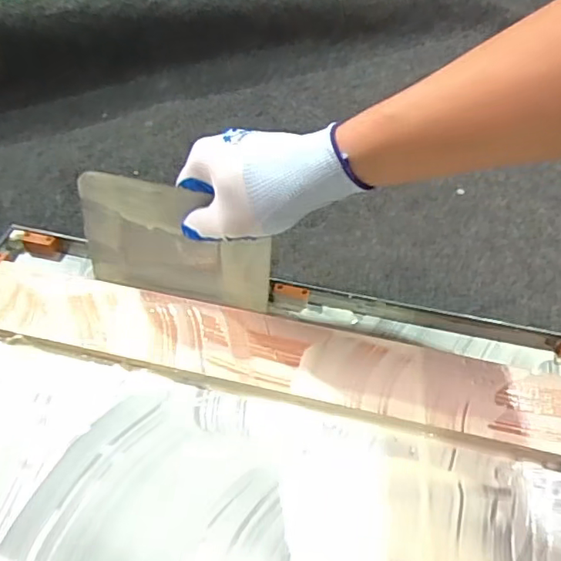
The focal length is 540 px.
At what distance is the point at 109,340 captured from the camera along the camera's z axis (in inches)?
17.62

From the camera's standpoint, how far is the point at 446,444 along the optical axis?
0.411m

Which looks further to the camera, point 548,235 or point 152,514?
point 548,235

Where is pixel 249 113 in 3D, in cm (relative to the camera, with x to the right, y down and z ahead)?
(-4.0, -21.3, 69.3)

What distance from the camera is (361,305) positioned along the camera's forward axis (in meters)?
0.494

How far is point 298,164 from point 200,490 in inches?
9.43

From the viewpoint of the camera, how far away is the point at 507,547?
0.370 m

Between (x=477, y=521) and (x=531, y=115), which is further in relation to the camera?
(x=477, y=521)

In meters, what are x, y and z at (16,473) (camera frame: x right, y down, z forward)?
(-0.193, 0.141, 0.397)

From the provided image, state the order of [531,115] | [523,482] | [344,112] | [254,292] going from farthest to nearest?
[344,112]
[254,292]
[523,482]
[531,115]

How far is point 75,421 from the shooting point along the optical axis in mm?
419

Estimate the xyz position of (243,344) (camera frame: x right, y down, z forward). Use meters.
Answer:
(-0.031, 0.053, 0.448)

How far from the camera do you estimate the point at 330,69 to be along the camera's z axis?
747 millimetres

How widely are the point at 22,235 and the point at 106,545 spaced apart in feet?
0.973

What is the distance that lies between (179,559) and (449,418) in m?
0.217

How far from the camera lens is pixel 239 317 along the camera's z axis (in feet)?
1.524

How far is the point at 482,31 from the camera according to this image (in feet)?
2.622

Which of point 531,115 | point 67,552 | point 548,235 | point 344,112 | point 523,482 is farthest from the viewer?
point 344,112

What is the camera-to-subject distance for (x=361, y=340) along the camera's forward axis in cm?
45.3

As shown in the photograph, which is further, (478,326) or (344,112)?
(344,112)

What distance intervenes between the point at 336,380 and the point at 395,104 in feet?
0.701

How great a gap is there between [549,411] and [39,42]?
0.647 meters

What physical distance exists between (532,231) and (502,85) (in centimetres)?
31.5
